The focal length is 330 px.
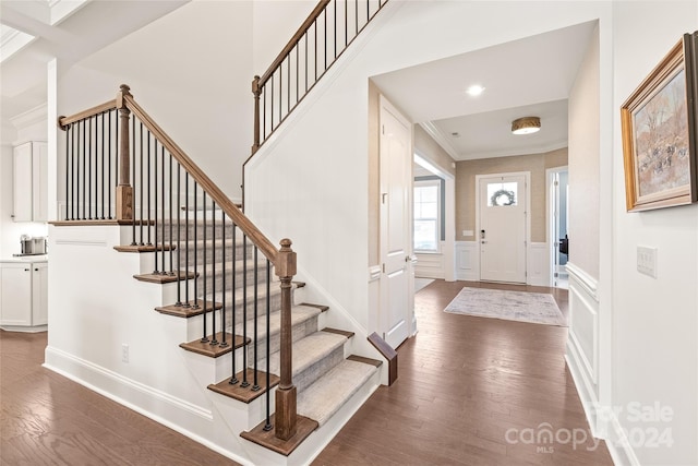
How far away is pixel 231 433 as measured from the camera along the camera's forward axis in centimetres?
187

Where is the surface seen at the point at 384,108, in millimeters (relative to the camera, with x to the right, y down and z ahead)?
(328, -1151, 3043)

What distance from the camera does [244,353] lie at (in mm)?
1851

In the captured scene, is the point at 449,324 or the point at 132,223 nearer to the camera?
the point at 132,223

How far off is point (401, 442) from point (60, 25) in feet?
13.7

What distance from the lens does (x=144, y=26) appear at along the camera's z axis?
11.3ft

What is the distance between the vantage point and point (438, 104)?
129 inches

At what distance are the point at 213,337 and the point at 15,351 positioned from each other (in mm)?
3026

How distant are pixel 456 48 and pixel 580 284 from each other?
6.58 ft

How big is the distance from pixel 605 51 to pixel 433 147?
391 centimetres

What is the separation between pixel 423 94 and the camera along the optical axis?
3.06 meters

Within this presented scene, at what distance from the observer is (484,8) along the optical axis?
2289mm

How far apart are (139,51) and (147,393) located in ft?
11.9

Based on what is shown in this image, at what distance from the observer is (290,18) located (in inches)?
175

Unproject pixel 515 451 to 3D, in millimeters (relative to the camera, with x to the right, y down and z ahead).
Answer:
(954, 1252, 1886)

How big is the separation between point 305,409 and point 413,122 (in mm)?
3137

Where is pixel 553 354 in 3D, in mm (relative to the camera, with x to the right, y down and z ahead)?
(2027, 1200, 3258)

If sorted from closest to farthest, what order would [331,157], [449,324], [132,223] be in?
[132,223], [331,157], [449,324]

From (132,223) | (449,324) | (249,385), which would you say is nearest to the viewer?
(249,385)

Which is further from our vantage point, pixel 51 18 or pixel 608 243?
pixel 51 18

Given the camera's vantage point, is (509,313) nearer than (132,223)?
No

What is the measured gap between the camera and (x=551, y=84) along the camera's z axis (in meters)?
2.82

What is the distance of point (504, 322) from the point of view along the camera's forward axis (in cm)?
432
